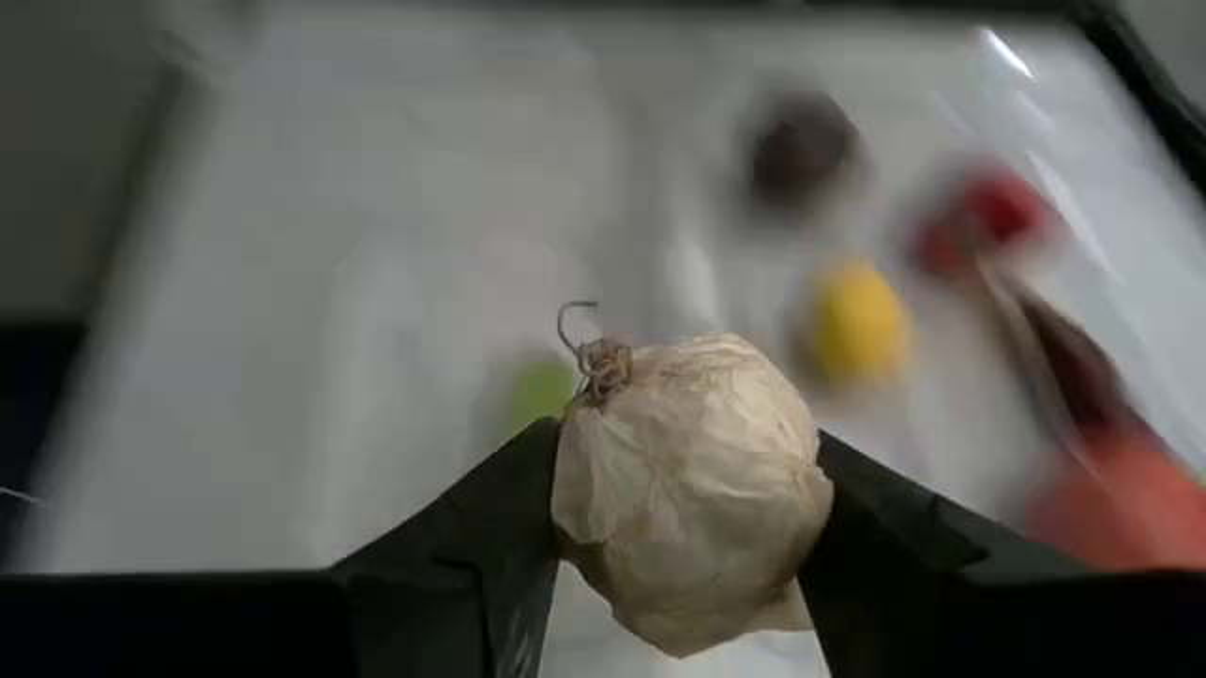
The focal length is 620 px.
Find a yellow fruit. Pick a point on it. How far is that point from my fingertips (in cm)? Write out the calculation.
Where the fingertips would meet: pixel (667, 447), depth ≈ 10.9 cm
Yellow fruit: pixel (860, 330), depth ≈ 32.8 cm
Ahead = object depth − fingertip depth = 32.8 − 10.9 = 21.9 cm
Right of the fingertips ≈ 12.4 cm
Down from the fingertips ≈ -2.5 cm
Total distance = √(ahead² + right² + down²) = √(21.9² + 12.4² + (-2.5)²) = 25.3 cm
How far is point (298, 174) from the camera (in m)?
0.391
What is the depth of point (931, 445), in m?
0.336
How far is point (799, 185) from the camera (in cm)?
38.7
